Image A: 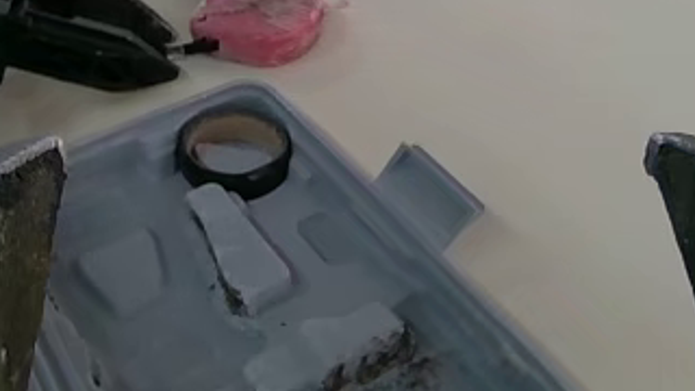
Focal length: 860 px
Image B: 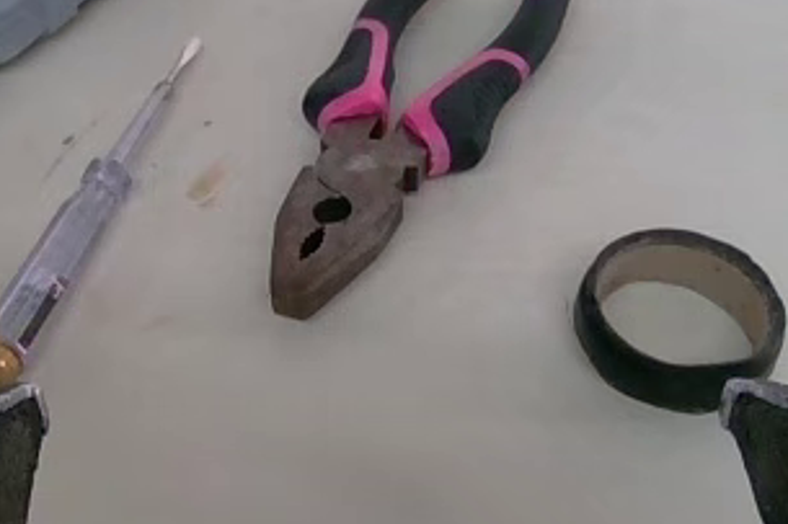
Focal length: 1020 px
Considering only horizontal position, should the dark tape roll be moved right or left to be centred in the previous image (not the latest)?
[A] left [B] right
B
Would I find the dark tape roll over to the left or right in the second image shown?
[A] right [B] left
A
